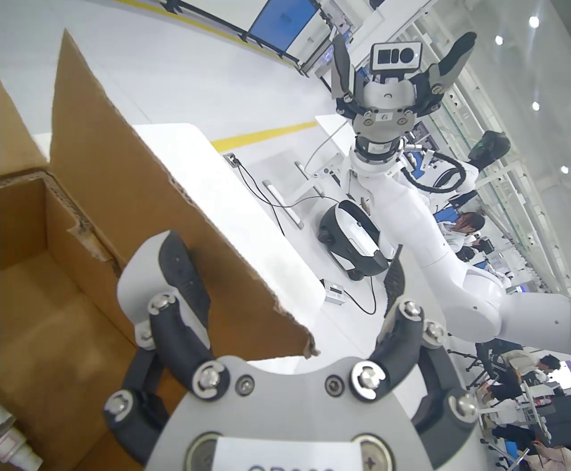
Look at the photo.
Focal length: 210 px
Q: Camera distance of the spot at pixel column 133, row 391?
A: 6.6 centimeters
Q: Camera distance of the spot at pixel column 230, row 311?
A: 12.9 centimeters
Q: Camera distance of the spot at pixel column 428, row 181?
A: 149.0 centimeters
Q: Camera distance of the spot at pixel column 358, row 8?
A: 405.6 centimeters
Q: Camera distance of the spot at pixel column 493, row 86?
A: 406.8 centimeters
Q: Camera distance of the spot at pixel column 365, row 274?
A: 182.0 centimeters
